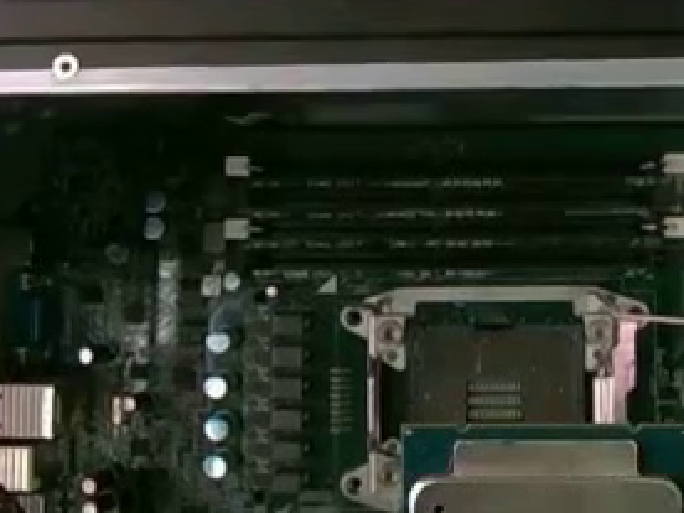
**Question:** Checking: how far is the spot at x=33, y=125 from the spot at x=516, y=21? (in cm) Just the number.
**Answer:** 17

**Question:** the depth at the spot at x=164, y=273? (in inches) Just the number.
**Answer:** 14

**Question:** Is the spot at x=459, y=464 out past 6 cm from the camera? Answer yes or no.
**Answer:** Yes

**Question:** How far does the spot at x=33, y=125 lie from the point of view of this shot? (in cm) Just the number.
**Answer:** 30

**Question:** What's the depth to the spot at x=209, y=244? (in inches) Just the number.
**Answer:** 13

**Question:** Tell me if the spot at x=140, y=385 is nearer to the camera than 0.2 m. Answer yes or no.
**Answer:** No

